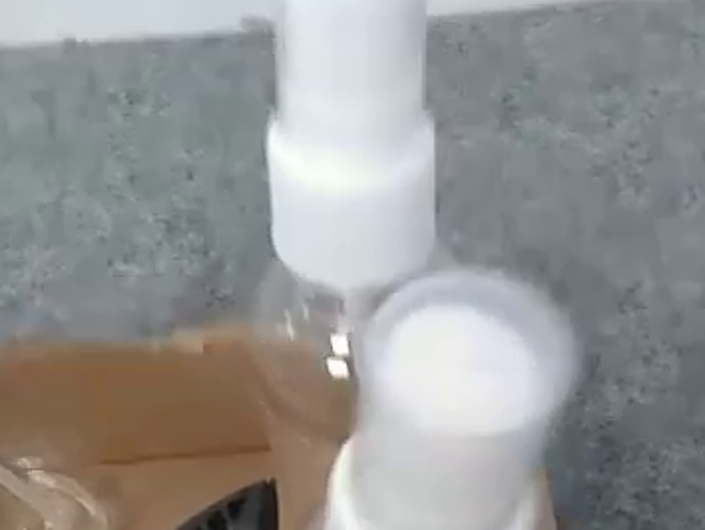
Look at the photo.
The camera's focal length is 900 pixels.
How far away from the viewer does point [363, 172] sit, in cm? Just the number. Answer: 12.2
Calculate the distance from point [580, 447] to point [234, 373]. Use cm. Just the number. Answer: 9.2
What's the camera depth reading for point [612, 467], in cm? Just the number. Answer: 22.5
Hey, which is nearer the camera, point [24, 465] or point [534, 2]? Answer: point [24, 465]
